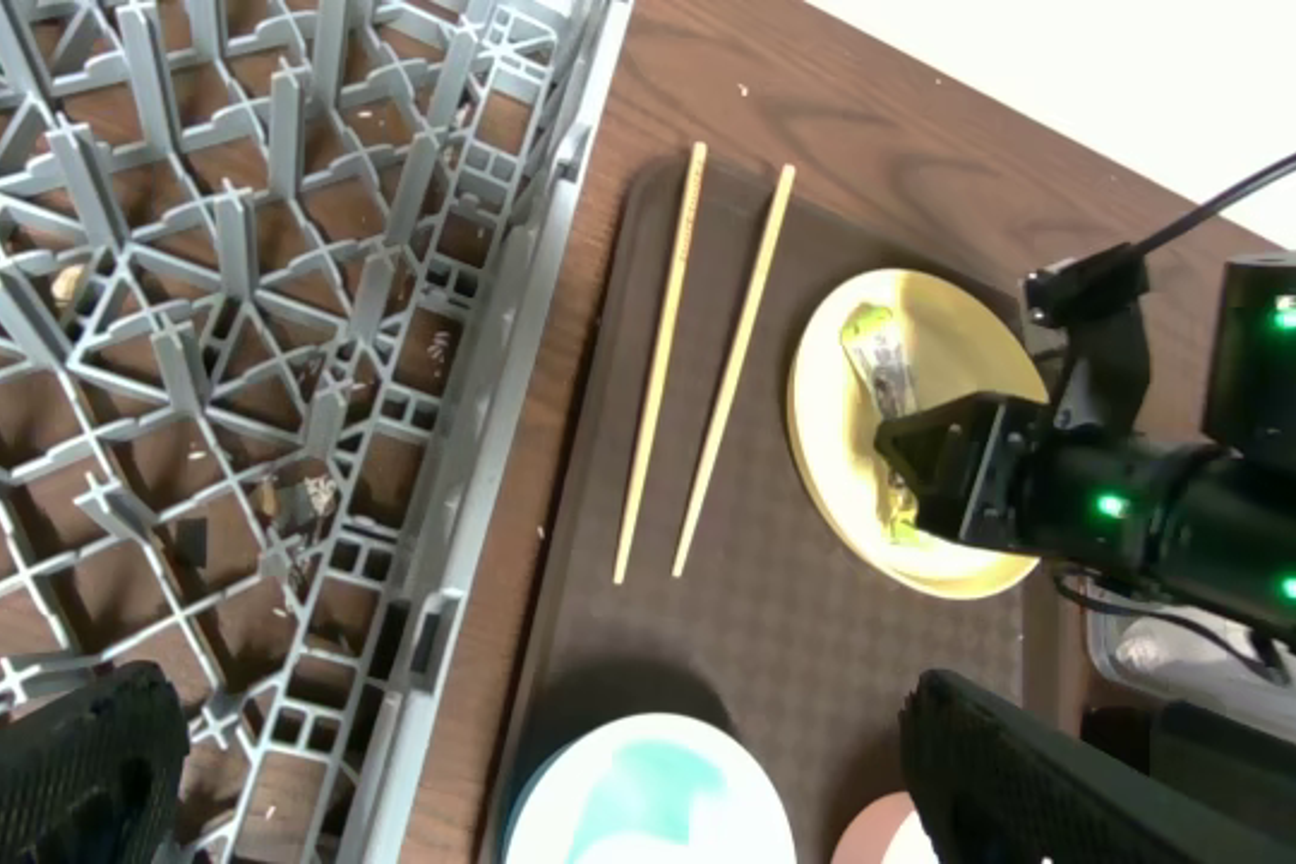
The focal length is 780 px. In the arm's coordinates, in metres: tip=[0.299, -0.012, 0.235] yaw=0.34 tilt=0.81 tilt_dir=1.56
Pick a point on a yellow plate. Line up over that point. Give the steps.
Yellow plate: pixel (963, 351)
Spot straight below the gripper: (335, 681)
Error right in the picture: about 0.344 m
Error up in the picture: about 0.185 m
Picture right, in the arm's axes = (cos(yaw), sin(yaw)) = (cos(0.34), sin(0.34)) = (0.943, 0.333)
Picture up, in the arm's axes = (-sin(yaw), cos(yaw)) = (-0.333, 0.943)
Move = error right * picture right + error up * picture up = 0.344 * (0.943, 0.333) + 0.185 * (-0.333, 0.943) = (0.263, 0.289) m
Target = tip + move = (0.299, -0.012) + (0.263, 0.289) = (0.562, 0.277) m
Distance to move = sqrt(0.263^2 + 0.289^2) = 0.391 m
Already lined up (within 0.02 m)? 0.391 >= 0.02, so no
